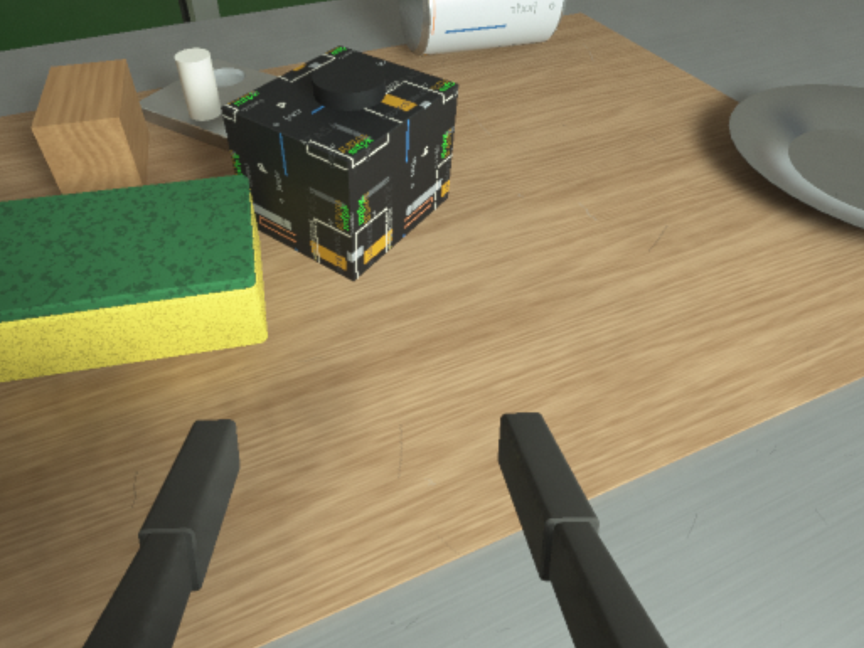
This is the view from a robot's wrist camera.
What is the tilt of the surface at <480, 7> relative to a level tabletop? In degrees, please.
81 deg
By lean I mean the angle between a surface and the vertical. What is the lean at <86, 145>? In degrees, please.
0 deg
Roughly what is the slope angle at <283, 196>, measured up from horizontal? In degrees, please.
90 deg
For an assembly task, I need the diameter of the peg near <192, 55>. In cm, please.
2.1 centimetres
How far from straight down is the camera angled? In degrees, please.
42 deg
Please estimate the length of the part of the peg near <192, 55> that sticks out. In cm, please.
3.8 centimetres
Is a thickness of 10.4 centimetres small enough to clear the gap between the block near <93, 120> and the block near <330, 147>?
No
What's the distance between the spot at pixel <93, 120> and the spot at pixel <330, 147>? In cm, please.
13.8 centimetres
